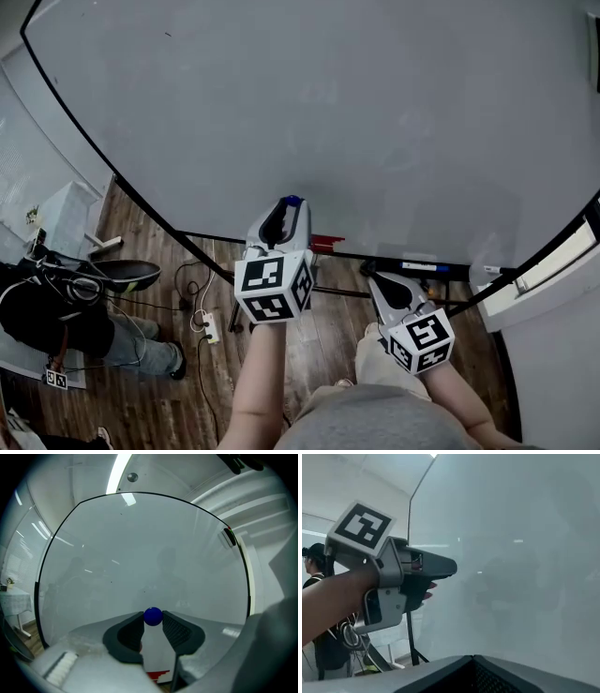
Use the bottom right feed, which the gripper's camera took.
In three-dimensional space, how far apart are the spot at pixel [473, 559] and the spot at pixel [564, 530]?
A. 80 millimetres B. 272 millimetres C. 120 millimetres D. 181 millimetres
D
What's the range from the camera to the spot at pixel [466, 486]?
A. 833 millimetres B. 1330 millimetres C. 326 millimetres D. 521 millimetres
C
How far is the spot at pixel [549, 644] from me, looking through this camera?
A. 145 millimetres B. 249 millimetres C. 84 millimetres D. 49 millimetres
A
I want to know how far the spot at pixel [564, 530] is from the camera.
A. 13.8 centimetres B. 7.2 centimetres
A
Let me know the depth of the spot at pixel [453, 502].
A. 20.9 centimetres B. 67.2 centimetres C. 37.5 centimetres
C
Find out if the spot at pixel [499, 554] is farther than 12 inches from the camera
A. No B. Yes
A
